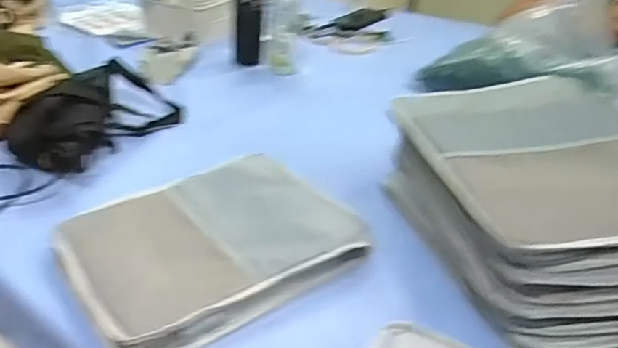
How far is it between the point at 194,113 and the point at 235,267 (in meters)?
0.428

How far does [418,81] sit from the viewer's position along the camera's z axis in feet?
3.330

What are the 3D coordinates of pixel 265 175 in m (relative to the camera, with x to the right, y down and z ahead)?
(-0.060, 0.002, 0.676)

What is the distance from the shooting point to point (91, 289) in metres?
0.490

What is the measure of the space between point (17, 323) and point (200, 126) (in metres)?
0.445

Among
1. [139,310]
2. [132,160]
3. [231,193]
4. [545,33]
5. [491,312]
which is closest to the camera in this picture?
[139,310]

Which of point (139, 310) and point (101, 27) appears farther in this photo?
point (101, 27)

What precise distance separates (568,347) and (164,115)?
62.1 cm

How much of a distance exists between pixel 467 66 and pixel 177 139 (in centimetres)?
49.2

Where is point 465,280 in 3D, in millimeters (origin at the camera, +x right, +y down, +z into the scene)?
(149, 106, 568)

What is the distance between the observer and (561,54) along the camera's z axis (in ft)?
3.529

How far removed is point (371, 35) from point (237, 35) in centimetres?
33.2

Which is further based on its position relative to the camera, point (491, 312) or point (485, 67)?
point (485, 67)

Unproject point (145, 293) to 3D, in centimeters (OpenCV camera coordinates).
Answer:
(-16.0, 11.6, 49.2)

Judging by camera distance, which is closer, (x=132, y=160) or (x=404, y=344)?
(x=404, y=344)

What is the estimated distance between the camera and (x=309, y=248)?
0.583 metres

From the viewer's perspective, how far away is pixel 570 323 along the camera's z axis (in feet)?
1.695

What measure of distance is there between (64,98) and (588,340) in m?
0.659

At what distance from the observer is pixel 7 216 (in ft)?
1.972

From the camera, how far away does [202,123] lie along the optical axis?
893mm

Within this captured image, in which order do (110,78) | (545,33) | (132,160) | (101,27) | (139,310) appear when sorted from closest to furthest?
(139,310), (132,160), (110,78), (545,33), (101,27)

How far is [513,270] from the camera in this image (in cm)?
51.0

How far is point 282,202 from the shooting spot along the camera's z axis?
64.0 cm
